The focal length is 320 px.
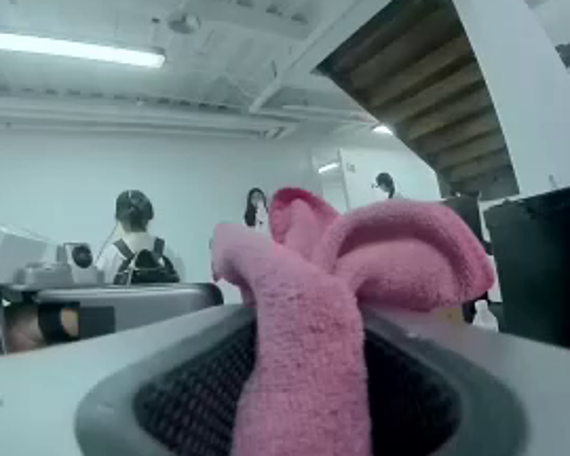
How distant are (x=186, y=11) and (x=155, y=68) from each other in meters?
1.028

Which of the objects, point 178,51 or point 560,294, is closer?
point 560,294

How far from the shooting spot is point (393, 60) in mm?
2410

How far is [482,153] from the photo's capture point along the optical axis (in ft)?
9.360

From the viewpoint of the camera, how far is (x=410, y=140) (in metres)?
3.128

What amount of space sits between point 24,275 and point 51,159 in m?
3.259

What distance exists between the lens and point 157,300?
170 millimetres

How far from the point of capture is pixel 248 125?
3.352 metres

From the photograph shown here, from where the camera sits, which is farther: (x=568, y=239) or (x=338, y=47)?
(x=338, y=47)

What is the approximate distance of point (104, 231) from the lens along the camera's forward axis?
286.2cm

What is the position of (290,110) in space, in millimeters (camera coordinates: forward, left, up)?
(3278, -52, 1259)

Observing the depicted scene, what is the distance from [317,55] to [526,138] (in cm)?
174.0

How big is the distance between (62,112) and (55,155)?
1.438ft

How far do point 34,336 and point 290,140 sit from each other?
405.0cm

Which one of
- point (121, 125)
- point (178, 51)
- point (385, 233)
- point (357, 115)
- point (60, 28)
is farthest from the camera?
point (357, 115)

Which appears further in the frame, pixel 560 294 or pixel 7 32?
pixel 7 32

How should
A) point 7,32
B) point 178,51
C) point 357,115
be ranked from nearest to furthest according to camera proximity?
point 7,32 < point 178,51 < point 357,115

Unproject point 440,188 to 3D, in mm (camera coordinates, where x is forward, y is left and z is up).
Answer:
(3615, -1878, 418)

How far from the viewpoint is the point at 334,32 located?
204.7cm

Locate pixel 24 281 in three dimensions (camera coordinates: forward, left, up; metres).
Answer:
(0.160, 0.150, -0.038)

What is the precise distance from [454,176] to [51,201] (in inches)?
163.49

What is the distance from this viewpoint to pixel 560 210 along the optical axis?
0.371 m

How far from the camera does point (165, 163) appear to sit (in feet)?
10.511
